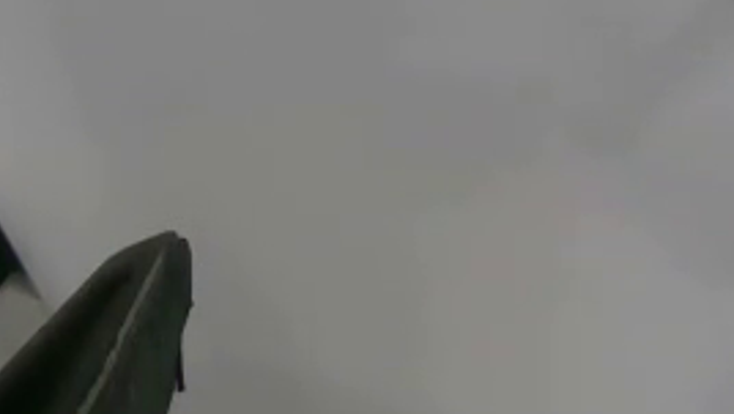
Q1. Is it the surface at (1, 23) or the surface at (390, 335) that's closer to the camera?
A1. Weighing the surface at (1, 23) against the surface at (390, 335) for camera distance, the nearer is the surface at (1, 23).

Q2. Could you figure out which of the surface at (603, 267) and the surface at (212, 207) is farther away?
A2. Comparing how far the surface at (603, 267) and the surface at (212, 207) are from the camera, the farther is the surface at (212, 207).

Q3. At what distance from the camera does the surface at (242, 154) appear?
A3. In this image, the depth of the surface at (242, 154) is roughly 392 mm.

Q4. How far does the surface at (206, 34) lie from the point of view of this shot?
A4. Looking through the camera, the surface at (206, 34) is about 350 mm away.

